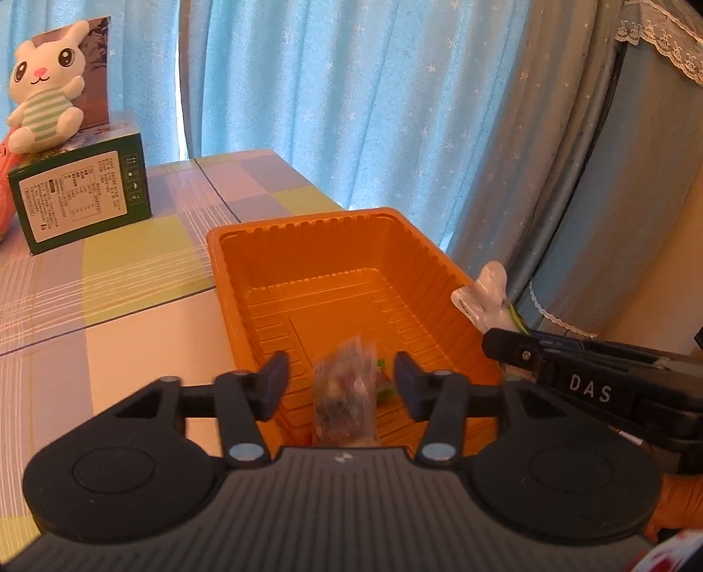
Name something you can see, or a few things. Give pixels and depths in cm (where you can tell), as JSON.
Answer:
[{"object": "white rabbit plush", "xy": [42, 110]}, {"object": "clear snack packet", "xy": [345, 390]}, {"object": "green box", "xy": [84, 189], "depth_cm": 32.0}, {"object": "orange tray", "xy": [273, 229], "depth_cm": 31.7}]

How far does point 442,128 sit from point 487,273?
716mm

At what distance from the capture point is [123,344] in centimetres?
25.1

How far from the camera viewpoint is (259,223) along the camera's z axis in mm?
317

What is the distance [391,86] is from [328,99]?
166 mm

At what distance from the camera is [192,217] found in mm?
425

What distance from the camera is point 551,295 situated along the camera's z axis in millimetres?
1005

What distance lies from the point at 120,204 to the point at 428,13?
0.782 metres

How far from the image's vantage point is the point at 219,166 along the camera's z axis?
1.880ft

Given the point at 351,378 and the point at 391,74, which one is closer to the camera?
the point at 351,378

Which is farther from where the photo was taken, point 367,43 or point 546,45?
point 546,45

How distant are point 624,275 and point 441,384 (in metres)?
1.145

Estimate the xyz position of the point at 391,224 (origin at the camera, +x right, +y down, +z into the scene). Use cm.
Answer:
(5.4, -6.2, 37.1)

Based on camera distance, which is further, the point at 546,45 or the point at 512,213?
the point at 512,213

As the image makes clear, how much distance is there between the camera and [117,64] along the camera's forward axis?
439mm

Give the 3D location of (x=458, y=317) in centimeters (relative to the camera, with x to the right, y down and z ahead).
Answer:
(10.7, 3.7, 29.3)

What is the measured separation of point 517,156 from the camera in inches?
36.90

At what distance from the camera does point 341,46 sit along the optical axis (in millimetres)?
602
